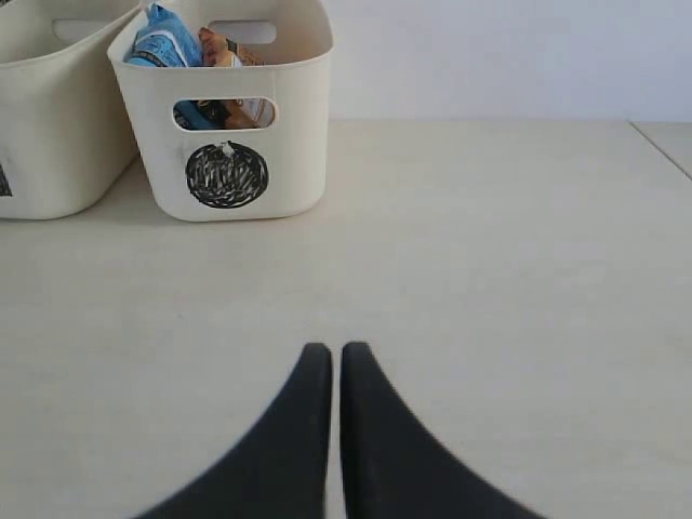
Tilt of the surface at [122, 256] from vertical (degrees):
90
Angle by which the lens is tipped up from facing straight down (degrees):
52
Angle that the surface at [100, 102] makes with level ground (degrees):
82
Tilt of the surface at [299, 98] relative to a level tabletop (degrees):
82
